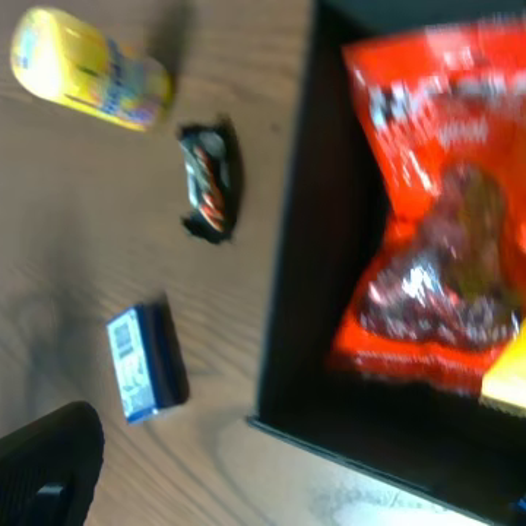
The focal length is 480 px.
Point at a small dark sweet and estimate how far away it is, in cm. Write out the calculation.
Location: (208, 140)
Endpoints: (208, 127), (214, 243)
Apparent size = sqrt((214 - 208)^2 + (243 - 127)^2) = 116 px
Physical size ≈ 7.7 cm
Distance = focal length * physical size / apparent size = 480 * 7.7 / 116 = 31.9 cm
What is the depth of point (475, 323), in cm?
18.1
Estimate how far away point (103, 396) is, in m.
0.379
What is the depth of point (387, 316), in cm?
20.1
